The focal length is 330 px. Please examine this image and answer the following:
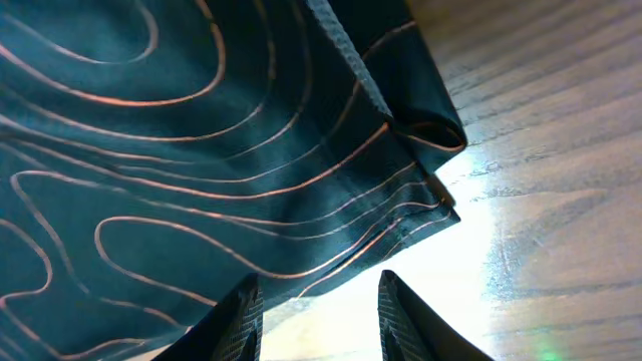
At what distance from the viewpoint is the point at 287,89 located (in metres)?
0.093

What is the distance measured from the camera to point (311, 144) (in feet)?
0.335

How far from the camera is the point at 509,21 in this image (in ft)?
0.253

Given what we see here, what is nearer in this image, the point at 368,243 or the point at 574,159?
the point at 574,159

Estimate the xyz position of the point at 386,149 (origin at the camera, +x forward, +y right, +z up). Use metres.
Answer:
(0.099, 0.021, 0.009)

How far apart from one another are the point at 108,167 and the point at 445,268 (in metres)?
0.131

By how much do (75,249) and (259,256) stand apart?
0.283 feet

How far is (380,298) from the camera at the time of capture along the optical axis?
0.094m

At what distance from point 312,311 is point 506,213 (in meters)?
0.091

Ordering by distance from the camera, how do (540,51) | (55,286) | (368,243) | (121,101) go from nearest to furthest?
(540,51) < (121,101) < (368,243) < (55,286)

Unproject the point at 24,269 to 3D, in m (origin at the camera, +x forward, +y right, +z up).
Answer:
(0.155, -0.141, -0.043)

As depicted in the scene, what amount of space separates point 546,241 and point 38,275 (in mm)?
222

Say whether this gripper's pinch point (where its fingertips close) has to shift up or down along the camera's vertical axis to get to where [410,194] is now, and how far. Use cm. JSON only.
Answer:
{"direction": "up", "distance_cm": 3.0}

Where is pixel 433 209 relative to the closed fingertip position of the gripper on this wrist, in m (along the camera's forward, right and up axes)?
(0.014, 0.039, 0.025)

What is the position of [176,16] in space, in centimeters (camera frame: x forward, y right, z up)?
(8.5, -3.7, 4.3)

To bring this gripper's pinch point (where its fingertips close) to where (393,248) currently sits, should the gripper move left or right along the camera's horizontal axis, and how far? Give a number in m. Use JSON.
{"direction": "right", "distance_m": 0.029}

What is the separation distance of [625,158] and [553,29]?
1.85 inches

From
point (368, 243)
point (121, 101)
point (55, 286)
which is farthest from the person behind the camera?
point (55, 286)

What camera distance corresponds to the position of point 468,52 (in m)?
0.082

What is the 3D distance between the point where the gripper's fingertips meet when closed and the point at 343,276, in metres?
0.041

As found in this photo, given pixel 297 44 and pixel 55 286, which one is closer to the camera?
pixel 297 44

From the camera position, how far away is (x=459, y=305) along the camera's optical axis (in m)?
0.137

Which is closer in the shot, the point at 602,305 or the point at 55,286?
the point at 602,305

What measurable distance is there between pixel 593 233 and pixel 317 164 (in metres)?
0.096

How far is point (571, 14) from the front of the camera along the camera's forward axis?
75 mm

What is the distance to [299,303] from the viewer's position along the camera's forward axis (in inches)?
5.76

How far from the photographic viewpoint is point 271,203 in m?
0.117
